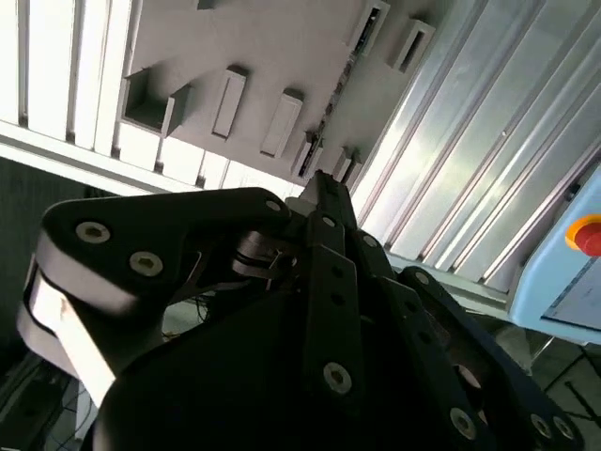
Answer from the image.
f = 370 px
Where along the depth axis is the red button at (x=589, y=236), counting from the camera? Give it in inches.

12.4

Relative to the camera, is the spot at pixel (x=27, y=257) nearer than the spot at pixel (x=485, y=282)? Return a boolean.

False

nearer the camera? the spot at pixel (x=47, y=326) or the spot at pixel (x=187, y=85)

spot at pixel (x=47, y=326)

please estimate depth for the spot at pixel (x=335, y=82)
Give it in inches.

11.6

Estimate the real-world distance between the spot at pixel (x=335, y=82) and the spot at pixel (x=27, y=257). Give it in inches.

61.8

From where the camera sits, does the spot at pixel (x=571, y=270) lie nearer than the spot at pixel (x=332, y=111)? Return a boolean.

False

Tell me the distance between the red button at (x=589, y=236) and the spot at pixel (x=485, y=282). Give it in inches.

4.5

